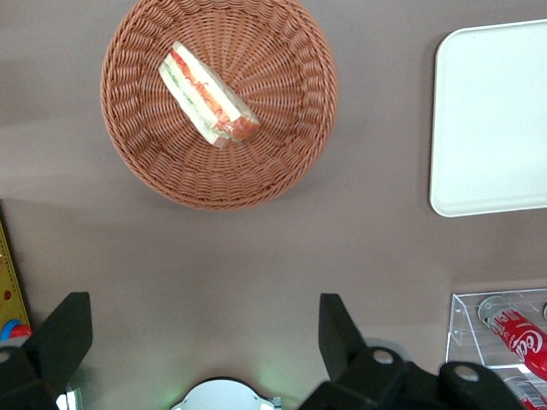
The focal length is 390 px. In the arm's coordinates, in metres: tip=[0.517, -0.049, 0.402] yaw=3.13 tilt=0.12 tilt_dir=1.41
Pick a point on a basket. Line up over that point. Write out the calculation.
Basket: at (144, 145)
Spot straight below the gripper: (231, 131)
Offset right in the picture ≈ -0.117 m
Offset up in the picture ≈ -0.013 m
Picture right, in the arm's axes = (cos(yaw), sin(yaw)) = (cos(3.13), sin(3.13)) = (-1.000, 0.012)
Picture up, in the arm's axes = (-sin(yaw), cos(yaw)) = (-0.012, -1.000)
Move = offset right * picture right + offset up * picture up = -0.117 * (-1.000, 0.012) + (-0.013) * (-0.012, -1.000) = (0.117, 0.012) m
Goal = tip + move = (0.517, -0.049) + (0.117, 0.012) = (0.634, -0.037) m
Length of the move = sqrt(0.117^2 + 0.012^2) = 0.118 m
Lined up already (within 0.02 m)? 0.118 >= 0.02, so no
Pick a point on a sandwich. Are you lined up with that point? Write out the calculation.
Sandwich: at (206, 98)
Spot straight below the gripper: (231, 131)
Offset right in the picture ≈ -0.024 m
Offset up in the picture ≈ 0.056 m
Picture right, in the arm's axes = (cos(yaw), sin(yaw)) = (cos(3.13), sin(3.13)) = (-1.000, 0.012)
Picture up, in the arm's axes = (-sin(yaw), cos(yaw)) = (-0.012, -1.000)
Move = offset right * picture right + offset up * picture up = -0.024 * (-1.000, 0.012) + 0.056 * (-0.012, -1.000) = (0.023, -0.056) m
Goal = tip + move = (0.517, -0.049) + (0.023, -0.056) = (0.540, -0.105) m
Length of the move = sqrt(0.023^2 + (-0.056)^2) = 0.061 m
Lined up (within 0.02 m)? 0.061 >= 0.02, so no
